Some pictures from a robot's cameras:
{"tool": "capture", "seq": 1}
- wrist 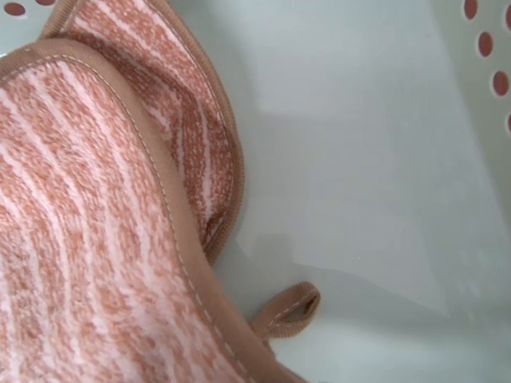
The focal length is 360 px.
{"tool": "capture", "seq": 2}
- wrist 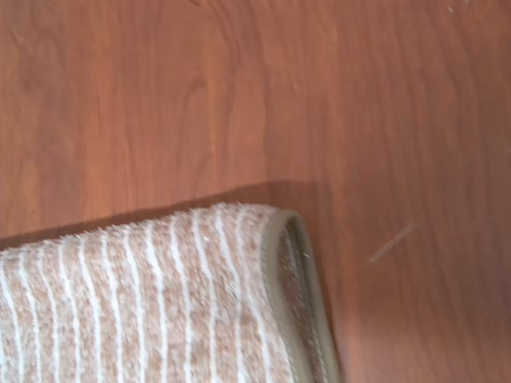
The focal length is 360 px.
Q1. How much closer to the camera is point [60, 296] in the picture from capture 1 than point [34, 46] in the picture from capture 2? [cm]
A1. 10.6 cm

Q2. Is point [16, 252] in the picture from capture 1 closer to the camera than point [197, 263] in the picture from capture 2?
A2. yes

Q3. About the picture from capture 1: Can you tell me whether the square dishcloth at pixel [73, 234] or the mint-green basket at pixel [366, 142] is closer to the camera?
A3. the square dishcloth

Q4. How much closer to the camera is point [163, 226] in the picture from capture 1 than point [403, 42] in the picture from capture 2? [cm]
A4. 7.3 cm

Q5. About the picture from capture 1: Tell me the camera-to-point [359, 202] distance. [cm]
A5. 15.3 cm

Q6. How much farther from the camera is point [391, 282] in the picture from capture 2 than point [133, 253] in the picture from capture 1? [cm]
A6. 5.9 cm

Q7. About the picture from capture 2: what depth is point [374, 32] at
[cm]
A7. 17.4 cm

